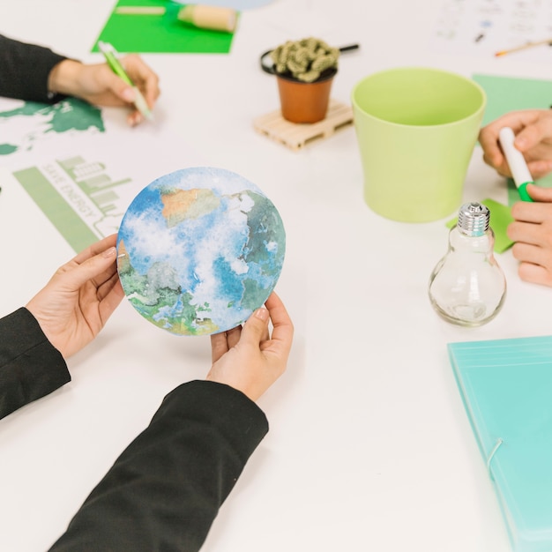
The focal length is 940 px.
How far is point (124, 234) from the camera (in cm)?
78.2
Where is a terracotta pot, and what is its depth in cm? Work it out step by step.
Position in the image: (305, 98)
Edge pixels: (280, 104), (330, 91)
Span in the image = sqrt((330 - 280)**2 + (104 - 91)**2) = 52 px
True span ~ 5.7 cm
Depth = focal length * true span / span in the image = 940 * 5.7 / 52 = 103.0 cm
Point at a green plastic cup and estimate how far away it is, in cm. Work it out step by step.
Position in the image: (415, 139)
Edge pixels: (408, 220), (422, 69)
Span in the image = sqrt((422 - 408)**2 + (220 - 69)**2) = 152 px
True span ~ 15.1 cm
Depth = focal length * true span / span in the image = 940 * 15.1 / 152 = 93.4 cm
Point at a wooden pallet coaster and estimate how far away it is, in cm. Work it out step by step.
Position in the image: (303, 130)
Edge pixels: (256, 130), (352, 118)
Span in the image = sqrt((352 - 256)**2 + (130 - 118)**2) = 97 px
True span ~ 10.9 cm
Depth = focal length * true span / span in the image = 940 * 10.9 / 97 = 105.6 cm
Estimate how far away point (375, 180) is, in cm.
93.4
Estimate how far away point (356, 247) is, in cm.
91.9
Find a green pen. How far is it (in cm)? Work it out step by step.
Position in the image: (123, 75)
Edge pixels: (100, 41), (152, 119)
Span in the image = sqrt((152 - 100)**2 + (119 - 41)**2) = 94 px
True span ~ 11.0 cm
Depth = focal length * true span / span in the image = 940 * 11.0 / 94 = 110.0 cm
